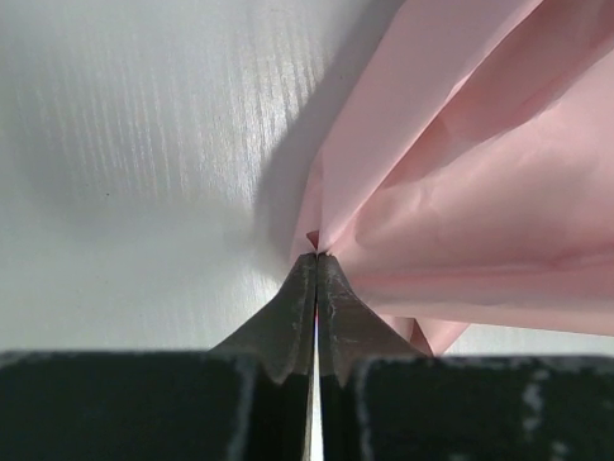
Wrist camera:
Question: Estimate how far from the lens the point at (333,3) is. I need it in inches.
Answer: Roughly 5.6 in.

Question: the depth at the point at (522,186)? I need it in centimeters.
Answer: 15.6 cm, roughly.

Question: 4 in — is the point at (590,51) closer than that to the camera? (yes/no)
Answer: no

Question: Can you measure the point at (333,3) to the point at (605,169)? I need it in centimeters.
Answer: Somewhere around 11.0 cm.

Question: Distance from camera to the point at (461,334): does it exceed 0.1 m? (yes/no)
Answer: yes

